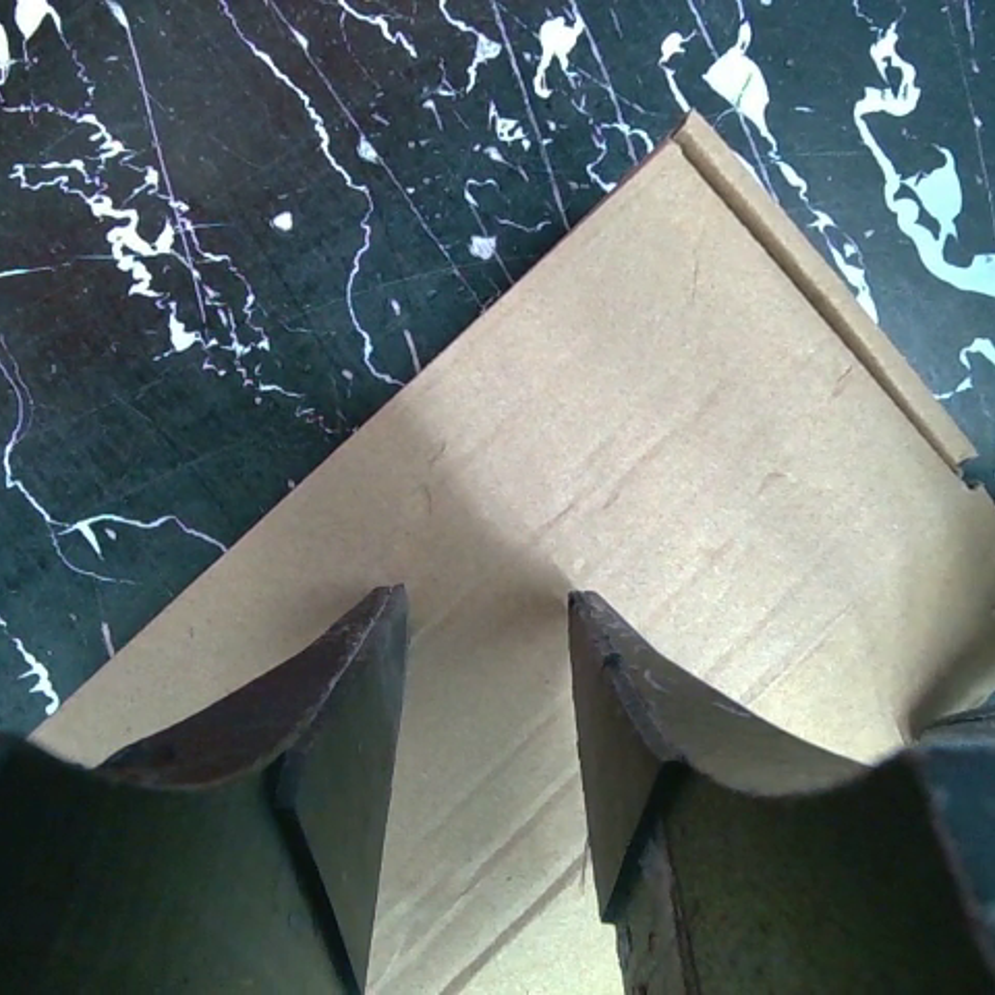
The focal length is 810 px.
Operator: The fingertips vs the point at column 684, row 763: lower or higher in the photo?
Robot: higher
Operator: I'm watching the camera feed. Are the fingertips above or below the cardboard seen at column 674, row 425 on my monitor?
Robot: below
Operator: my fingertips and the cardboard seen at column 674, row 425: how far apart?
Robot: 5.0 cm
